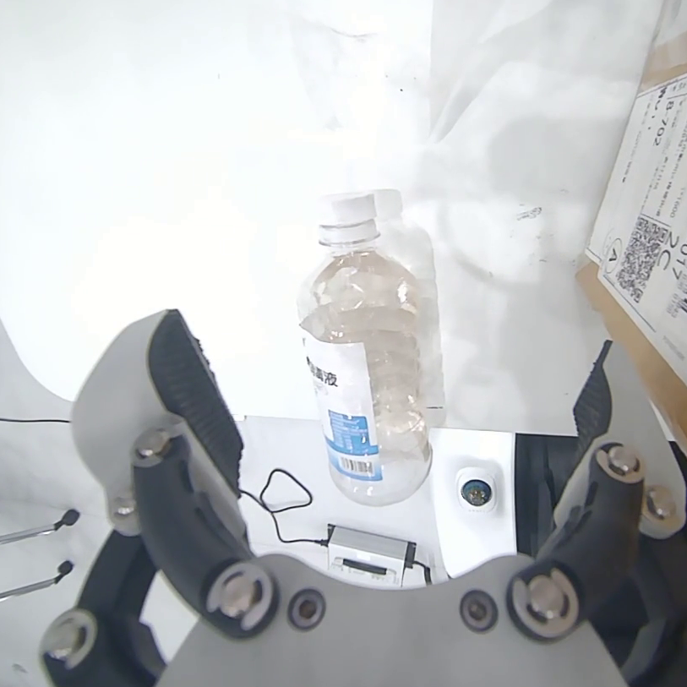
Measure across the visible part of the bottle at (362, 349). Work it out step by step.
True span ≈ 17.5 cm
Opposite edges: (350, 195), (375, 505)
Span in the image = √((375 − 350)² + (505 − 195)²) = 311 px
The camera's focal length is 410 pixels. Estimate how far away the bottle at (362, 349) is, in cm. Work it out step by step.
Depth = focal length × true span ÷ span in the image = 410 × 17.5 ÷ 311 = 23.1 cm
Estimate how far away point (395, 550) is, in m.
1.192
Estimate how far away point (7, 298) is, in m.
0.322
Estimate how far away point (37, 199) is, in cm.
27.6
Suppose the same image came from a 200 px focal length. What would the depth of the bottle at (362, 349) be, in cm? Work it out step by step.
Depth = focal length × true span ÷ span in the image = 200 × 17.5 ÷ 311 = 11.3 cm
